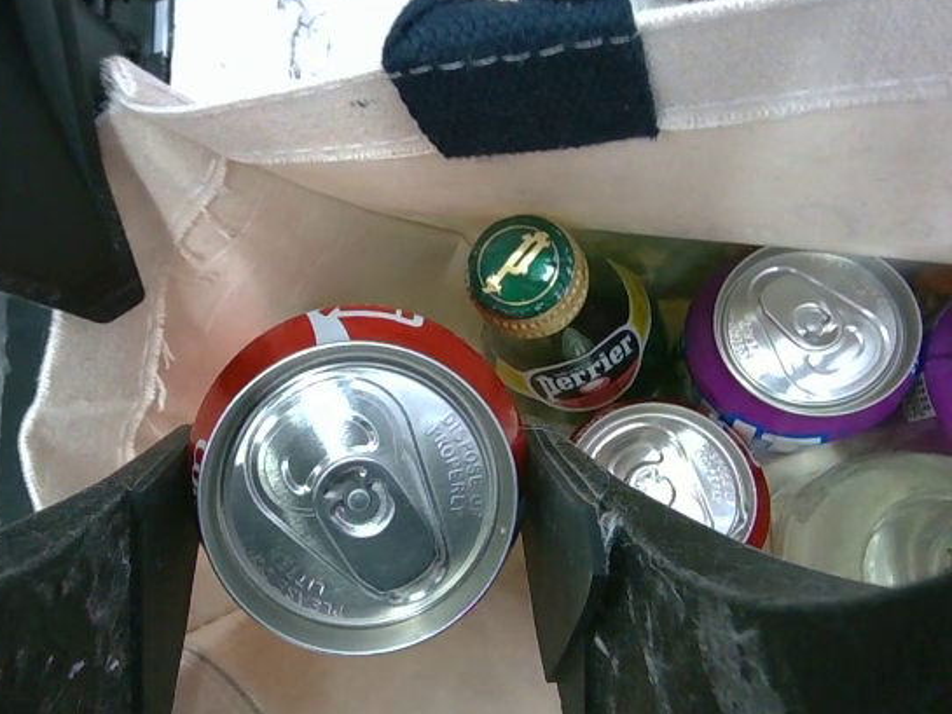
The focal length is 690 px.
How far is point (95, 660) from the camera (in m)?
0.09
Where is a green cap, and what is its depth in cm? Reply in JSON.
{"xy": [526, 267], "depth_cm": 15.5}
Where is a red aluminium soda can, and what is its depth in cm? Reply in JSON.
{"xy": [360, 439], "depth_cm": 11.7}
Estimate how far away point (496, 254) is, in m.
0.16
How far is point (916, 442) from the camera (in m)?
0.20
